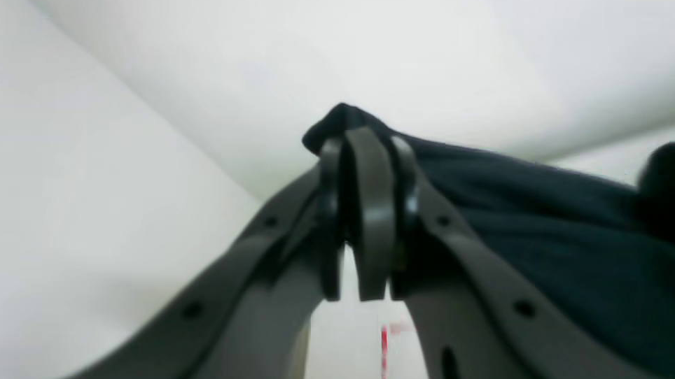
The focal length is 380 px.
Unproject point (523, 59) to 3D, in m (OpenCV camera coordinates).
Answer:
(0.278, -0.195, 0.546)

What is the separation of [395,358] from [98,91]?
2.134ft

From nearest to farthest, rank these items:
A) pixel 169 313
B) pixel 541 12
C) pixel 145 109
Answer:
pixel 169 313 < pixel 541 12 < pixel 145 109

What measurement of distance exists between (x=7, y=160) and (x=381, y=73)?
0.535 meters

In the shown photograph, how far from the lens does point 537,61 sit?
54.5 centimetres

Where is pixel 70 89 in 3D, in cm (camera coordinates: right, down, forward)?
(-41.8, -15.9, 62.2)

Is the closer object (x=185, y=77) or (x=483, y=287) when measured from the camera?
(x=483, y=287)

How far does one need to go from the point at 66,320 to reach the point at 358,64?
0.551 metres

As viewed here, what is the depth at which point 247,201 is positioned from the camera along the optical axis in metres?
0.875

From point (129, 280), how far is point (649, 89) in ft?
2.839

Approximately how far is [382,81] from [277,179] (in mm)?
340

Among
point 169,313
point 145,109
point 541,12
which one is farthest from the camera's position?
point 145,109

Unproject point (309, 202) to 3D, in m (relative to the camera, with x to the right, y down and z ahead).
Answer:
(-0.007, 0.003, 0.096)

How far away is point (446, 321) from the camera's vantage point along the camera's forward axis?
7.9 centimetres

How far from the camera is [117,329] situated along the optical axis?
0.590 m

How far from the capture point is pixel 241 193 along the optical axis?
864 millimetres

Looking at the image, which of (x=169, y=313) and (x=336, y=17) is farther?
(x=336, y=17)

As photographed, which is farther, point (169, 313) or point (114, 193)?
point (114, 193)

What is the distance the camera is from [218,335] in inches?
2.35

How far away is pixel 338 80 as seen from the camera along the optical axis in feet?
2.051

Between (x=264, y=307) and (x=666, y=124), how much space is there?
744mm

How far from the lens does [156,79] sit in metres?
0.681

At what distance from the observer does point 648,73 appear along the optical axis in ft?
1.742
